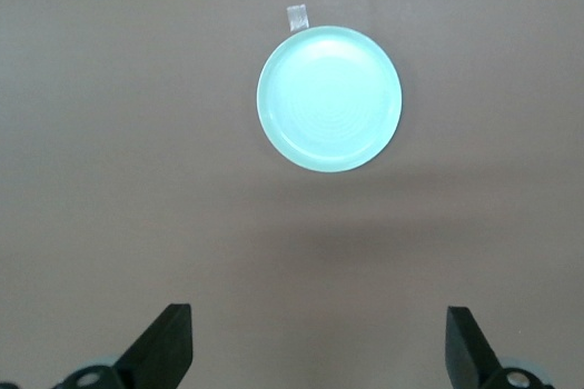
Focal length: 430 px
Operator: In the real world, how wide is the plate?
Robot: Approx. 18.4 cm.
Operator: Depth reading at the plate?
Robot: Approx. 56.4 cm.
